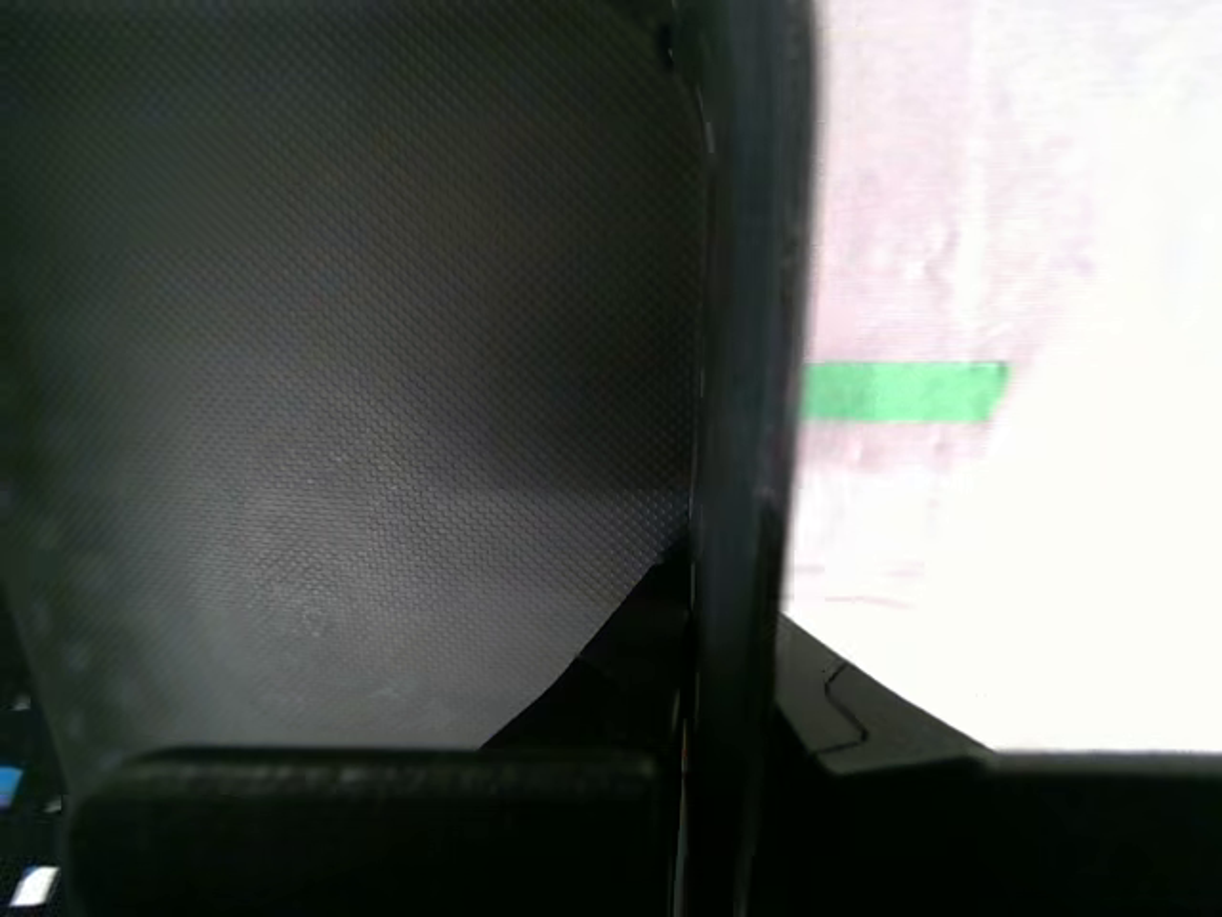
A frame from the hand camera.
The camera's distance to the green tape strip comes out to 9.6 inches.
